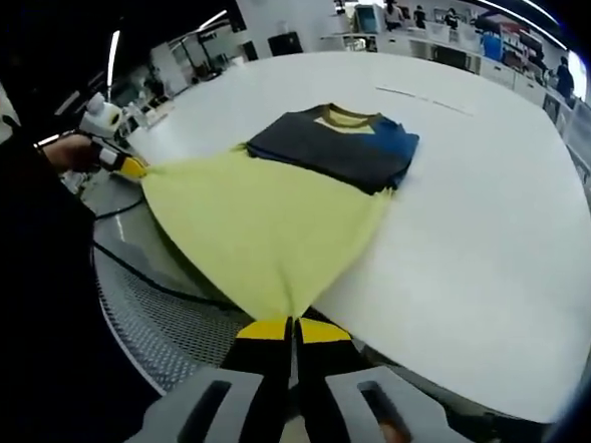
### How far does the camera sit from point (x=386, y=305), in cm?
Close to 19.1 cm.

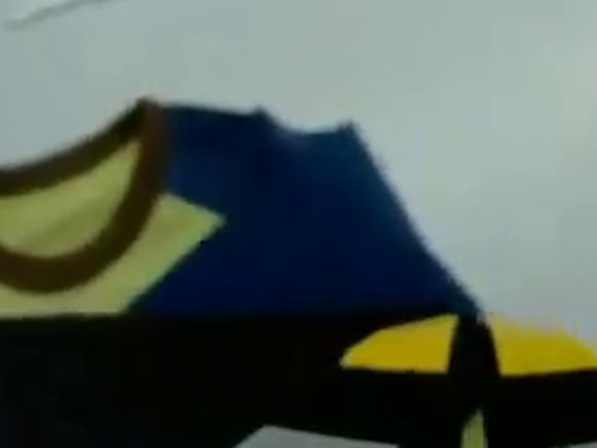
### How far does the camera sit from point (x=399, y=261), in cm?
Close to 22.5 cm.

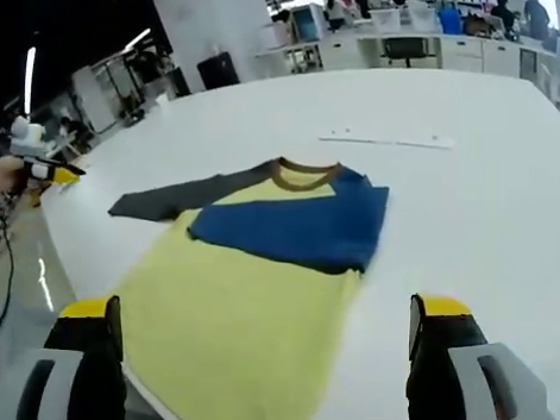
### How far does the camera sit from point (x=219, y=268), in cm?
Close to 34.4 cm.

